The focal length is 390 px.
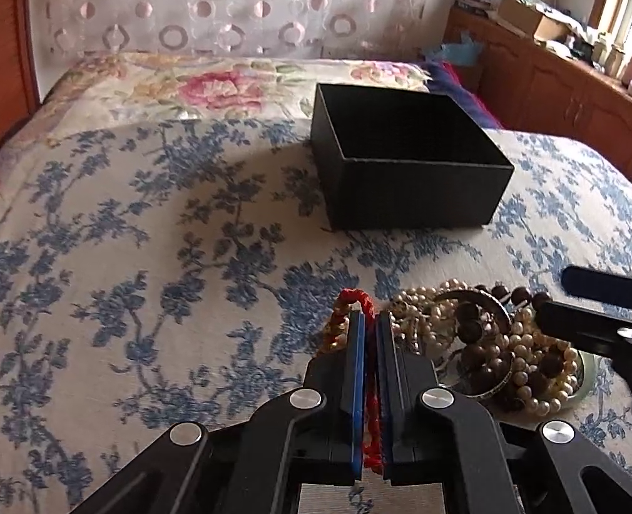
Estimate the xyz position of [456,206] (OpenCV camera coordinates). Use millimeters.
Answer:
(99, -35, 258)

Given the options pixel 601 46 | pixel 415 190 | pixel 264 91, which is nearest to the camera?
pixel 415 190

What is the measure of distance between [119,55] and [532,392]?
4.847ft

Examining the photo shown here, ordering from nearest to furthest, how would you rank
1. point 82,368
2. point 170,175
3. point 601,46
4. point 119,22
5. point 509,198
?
point 82,368 < point 170,175 < point 509,198 < point 601,46 < point 119,22

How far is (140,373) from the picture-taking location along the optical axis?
17.6 cm

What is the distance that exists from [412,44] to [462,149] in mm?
2091

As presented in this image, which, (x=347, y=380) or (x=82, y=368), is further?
(x=82, y=368)

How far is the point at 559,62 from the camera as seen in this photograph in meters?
1.243

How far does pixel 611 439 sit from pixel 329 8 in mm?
2180

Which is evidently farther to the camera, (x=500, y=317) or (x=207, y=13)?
(x=207, y=13)

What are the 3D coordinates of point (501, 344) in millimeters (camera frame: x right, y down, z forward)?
(97, 48, 184)

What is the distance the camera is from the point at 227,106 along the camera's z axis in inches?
39.56

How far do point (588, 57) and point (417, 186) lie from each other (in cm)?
184.7

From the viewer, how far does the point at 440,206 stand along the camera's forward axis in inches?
10.06

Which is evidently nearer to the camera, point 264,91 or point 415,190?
point 415,190

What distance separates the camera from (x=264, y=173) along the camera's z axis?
0.300 m

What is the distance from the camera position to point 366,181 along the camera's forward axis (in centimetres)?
23.2

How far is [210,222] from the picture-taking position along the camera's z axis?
0.255 m

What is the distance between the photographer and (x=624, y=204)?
1.106ft

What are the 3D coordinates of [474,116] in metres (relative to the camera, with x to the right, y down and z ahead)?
(0.515, -0.464, 1.134)

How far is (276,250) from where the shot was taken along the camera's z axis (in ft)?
0.800

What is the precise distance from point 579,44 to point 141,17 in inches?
87.61

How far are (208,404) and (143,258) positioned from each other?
0.106 metres
